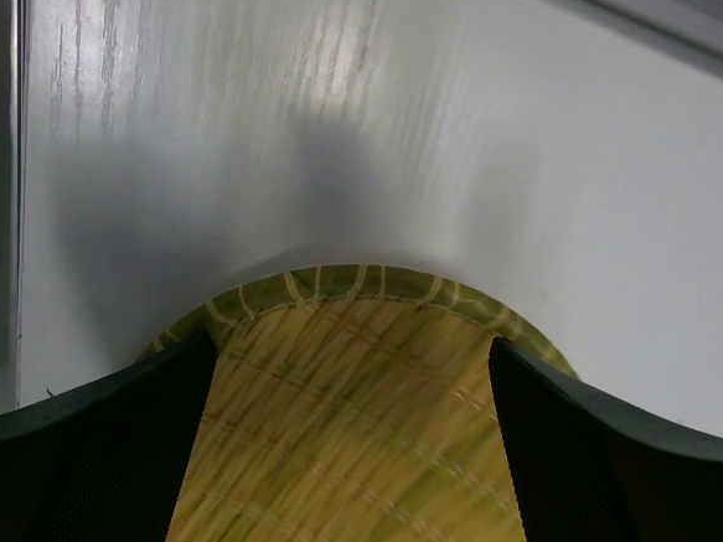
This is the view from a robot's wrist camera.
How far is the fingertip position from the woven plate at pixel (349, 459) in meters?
0.048 meters.

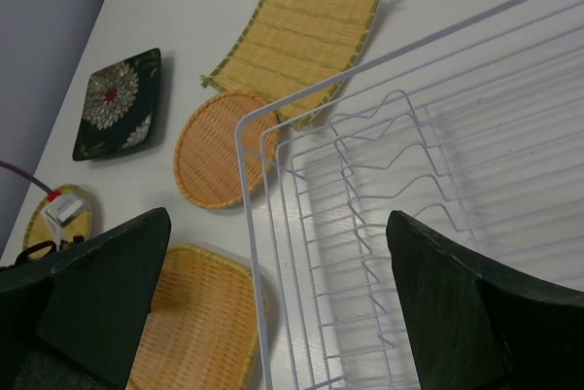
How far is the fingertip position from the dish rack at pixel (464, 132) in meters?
0.328 meters.

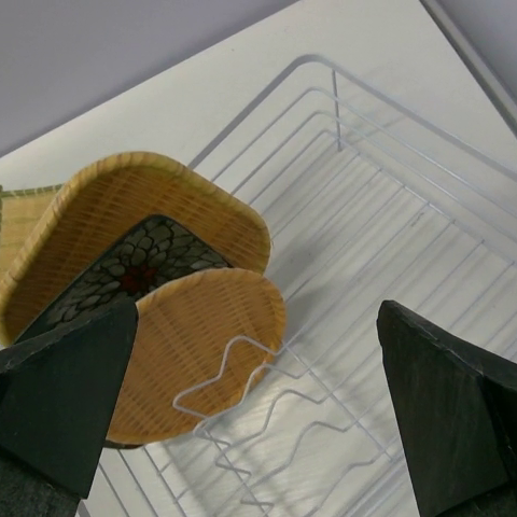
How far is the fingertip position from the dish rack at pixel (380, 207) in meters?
0.309 meters.

